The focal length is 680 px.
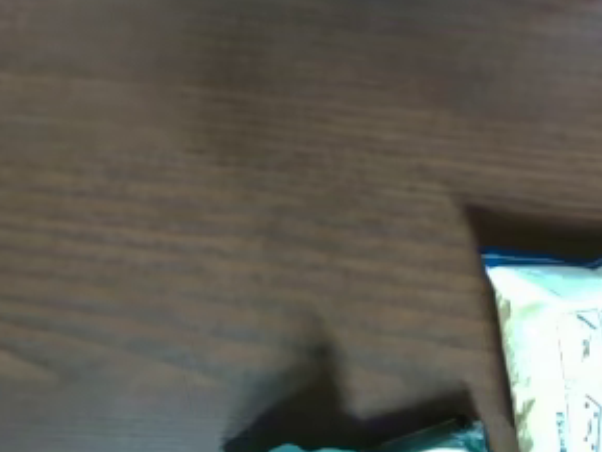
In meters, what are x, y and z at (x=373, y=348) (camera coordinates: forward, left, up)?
(0.319, -0.035, -0.059)

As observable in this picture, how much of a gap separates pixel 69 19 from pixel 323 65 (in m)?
0.123

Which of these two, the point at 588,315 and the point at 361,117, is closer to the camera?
the point at 588,315

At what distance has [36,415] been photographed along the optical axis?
0.997ft

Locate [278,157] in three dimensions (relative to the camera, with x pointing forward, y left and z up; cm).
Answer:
(32.7, 1.1, 3.3)

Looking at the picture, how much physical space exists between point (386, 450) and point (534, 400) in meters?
0.071

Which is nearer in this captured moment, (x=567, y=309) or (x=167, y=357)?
(x=567, y=309)

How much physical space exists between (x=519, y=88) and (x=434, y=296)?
11.4 centimetres

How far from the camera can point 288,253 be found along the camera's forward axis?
321mm

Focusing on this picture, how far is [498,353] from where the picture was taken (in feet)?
1.060

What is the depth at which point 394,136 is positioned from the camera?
332 millimetres

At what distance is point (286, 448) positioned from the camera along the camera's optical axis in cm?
28.3

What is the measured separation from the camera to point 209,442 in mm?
308

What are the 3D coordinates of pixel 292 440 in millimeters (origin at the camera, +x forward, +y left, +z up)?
(311, 4, -100)

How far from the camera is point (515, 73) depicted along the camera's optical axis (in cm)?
34.1

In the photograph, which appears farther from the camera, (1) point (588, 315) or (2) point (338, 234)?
(2) point (338, 234)

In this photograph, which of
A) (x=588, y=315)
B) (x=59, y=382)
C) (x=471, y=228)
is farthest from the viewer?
(x=471, y=228)

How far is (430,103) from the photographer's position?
336 mm

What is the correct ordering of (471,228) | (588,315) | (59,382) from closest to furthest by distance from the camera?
(588,315), (59,382), (471,228)

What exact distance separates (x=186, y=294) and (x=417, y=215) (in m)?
0.117

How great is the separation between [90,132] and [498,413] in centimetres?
23.5

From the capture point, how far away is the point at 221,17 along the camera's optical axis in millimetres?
333

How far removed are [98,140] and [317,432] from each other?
17.0 cm
